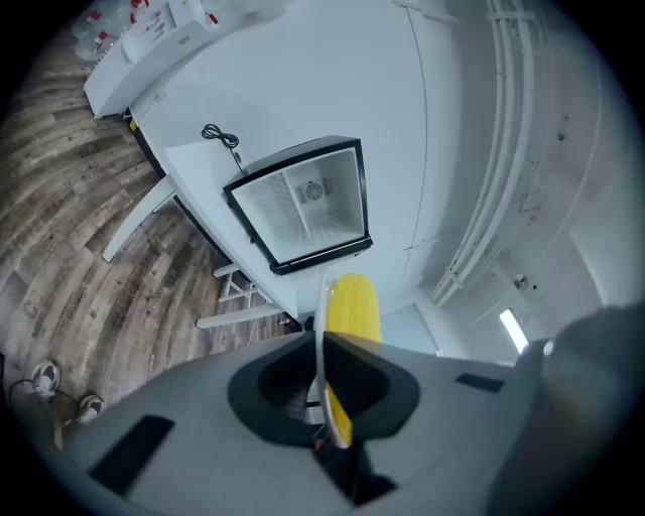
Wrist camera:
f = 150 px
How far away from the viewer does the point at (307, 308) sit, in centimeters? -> 239.9
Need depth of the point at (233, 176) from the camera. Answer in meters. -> 0.533
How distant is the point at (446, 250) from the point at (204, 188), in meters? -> 3.071
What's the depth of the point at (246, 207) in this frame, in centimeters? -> 48.9
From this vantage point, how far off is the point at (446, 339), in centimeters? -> 203.6
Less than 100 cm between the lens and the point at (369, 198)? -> No.
